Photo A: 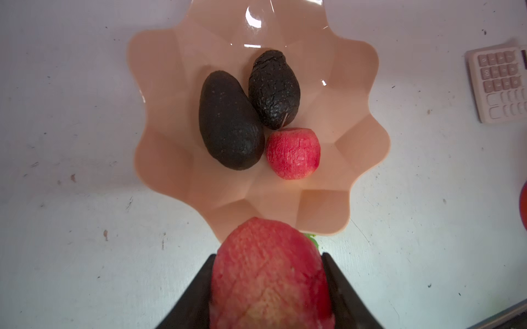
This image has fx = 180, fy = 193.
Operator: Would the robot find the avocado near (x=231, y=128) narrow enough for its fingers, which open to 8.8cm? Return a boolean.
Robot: true
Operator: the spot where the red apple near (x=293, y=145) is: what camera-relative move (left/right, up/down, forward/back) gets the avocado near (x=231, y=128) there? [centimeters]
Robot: 6.1cm to the right; 1.3cm down; 2.1cm forward
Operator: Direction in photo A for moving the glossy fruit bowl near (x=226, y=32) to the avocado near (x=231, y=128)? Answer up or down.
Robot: down
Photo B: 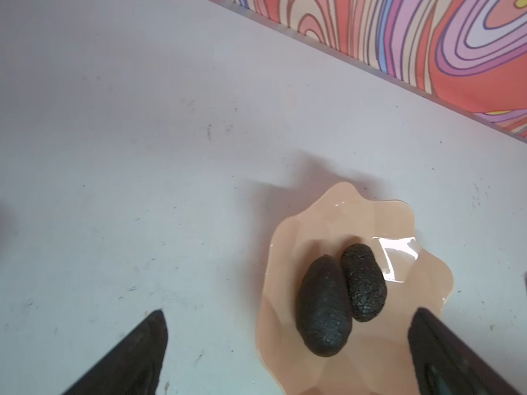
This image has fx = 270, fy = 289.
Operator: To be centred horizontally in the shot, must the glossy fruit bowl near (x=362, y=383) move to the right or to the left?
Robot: left
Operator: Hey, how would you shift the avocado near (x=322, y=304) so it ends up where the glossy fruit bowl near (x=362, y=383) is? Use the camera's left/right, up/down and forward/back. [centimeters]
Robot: 4.9cm to the right; 9.6cm down; 2.7cm forward
